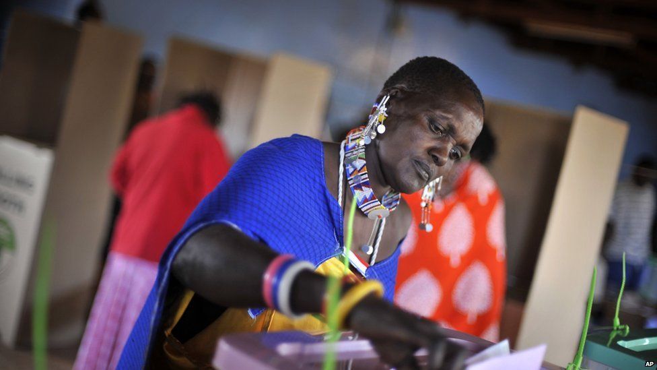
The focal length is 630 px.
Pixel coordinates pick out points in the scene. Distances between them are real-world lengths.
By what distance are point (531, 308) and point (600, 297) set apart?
11.9 feet

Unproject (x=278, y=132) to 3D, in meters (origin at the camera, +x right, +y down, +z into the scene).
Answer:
(-0.31, -0.33, 3.93)

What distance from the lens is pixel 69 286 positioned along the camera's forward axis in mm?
3891

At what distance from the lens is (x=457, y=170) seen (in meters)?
2.61

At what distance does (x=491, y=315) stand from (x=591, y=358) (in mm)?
1713

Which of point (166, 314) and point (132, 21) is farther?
point (132, 21)

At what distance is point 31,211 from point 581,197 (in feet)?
10.2

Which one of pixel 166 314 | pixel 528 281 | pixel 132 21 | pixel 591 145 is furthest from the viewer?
pixel 132 21

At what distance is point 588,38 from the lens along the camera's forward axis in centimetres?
706

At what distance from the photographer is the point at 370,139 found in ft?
4.23

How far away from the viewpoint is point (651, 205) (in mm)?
5680

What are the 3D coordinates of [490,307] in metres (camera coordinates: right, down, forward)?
(0.73, 0.55, 2.85)

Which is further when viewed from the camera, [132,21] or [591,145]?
[132,21]

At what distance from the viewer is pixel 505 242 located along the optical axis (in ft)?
13.6

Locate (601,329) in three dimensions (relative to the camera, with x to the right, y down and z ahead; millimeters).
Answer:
(562, 297, 1303)

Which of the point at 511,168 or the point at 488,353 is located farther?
the point at 511,168

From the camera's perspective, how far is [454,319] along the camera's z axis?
2.85m

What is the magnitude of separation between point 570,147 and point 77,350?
314cm

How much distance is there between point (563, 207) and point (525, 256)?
787 millimetres

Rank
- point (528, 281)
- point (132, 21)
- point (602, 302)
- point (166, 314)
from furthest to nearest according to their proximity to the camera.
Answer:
point (132, 21) → point (602, 302) → point (528, 281) → point (166, 314)

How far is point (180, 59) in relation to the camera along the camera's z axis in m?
4.86

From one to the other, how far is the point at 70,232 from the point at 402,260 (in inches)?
86.9

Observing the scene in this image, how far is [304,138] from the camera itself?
4.15 feet
